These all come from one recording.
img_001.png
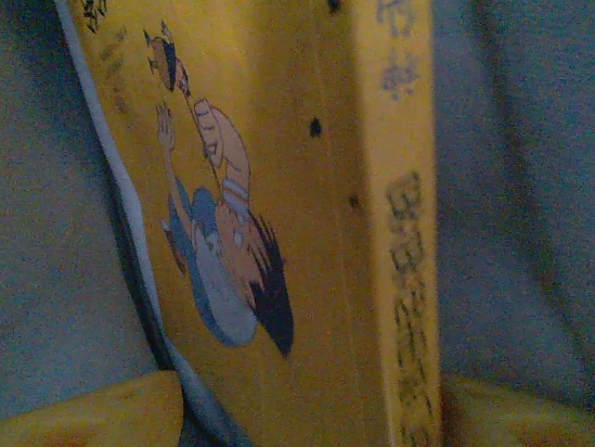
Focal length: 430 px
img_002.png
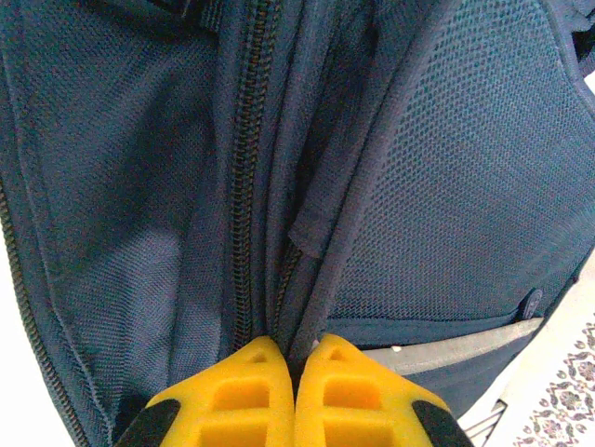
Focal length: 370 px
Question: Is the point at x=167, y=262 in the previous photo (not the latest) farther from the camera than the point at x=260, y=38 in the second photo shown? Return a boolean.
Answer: True

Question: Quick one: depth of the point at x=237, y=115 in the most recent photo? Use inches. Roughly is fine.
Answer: 3 in

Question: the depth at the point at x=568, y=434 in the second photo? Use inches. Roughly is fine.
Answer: 23 in

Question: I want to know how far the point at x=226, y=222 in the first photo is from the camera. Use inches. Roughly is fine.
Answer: 3 in

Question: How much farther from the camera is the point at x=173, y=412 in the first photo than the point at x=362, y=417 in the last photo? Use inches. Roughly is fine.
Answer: 1 in

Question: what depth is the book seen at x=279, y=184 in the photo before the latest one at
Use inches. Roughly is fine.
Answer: 3 in

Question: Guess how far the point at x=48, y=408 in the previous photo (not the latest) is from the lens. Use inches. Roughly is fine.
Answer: 3 in

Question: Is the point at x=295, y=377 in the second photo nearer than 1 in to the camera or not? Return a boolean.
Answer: False

